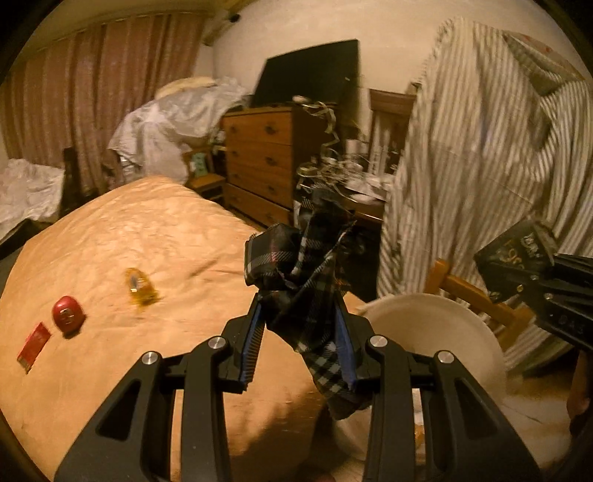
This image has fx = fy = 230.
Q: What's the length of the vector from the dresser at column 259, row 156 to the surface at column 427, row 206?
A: I'd say 42.8 in.
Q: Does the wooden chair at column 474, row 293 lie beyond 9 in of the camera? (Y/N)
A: Y
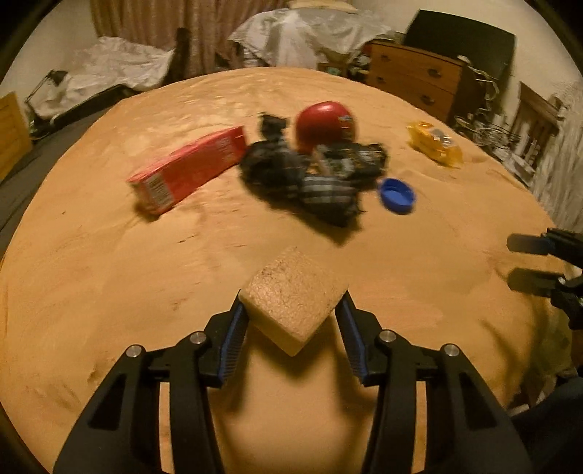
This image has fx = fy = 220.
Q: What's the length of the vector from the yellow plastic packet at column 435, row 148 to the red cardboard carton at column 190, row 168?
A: I'd say 13.1 in.
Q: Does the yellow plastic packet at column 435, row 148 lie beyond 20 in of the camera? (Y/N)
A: N
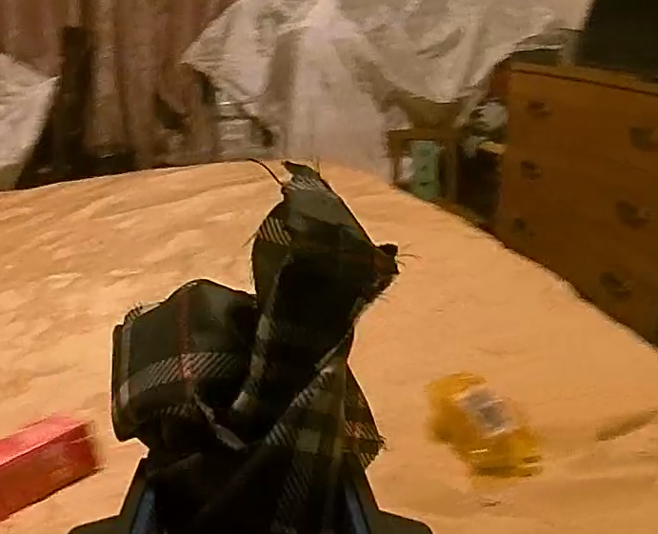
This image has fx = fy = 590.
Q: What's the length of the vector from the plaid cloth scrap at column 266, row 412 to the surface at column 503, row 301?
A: I'd say 25.4 in.
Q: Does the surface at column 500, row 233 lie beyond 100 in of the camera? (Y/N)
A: N
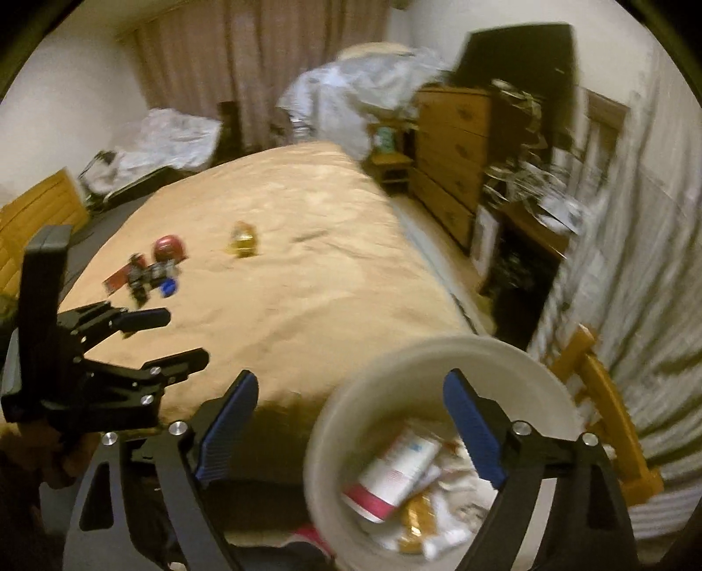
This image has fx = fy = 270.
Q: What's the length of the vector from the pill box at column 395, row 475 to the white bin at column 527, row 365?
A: I'd say 7.9 in.
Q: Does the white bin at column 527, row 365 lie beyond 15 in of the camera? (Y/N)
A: N
